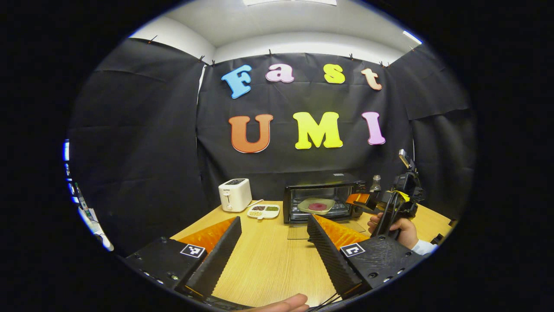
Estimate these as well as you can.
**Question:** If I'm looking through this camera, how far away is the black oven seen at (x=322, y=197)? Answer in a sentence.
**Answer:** The distance between the lens and the black oven seen at (x=322, y=197) is 68.3 cm.

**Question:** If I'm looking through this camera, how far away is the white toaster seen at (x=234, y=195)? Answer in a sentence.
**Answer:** The distance between the lens and the white toaster seen at (x=234, y=195) is 65.9 cm.

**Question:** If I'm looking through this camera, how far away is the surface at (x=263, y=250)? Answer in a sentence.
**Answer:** The distance between the lens and the surface at (x=263, y=250) is 36.6 cm.

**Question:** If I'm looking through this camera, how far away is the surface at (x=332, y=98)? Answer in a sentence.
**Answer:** The distance between the lens and the surface at (x=332, y=98) is 93.8 cm.

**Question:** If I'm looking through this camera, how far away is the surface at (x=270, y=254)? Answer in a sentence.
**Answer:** The distance between the lens and the surface at (x=270, y=254) is 34.1 cm.

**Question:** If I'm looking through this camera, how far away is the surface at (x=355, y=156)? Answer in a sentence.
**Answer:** The distance between the lens and the surface at (x=355, y=156) is 91.6 cm.

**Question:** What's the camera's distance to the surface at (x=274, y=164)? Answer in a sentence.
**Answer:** The distance from the camera to the surface at (x=274, y=164) comes out to 96.4 cm.

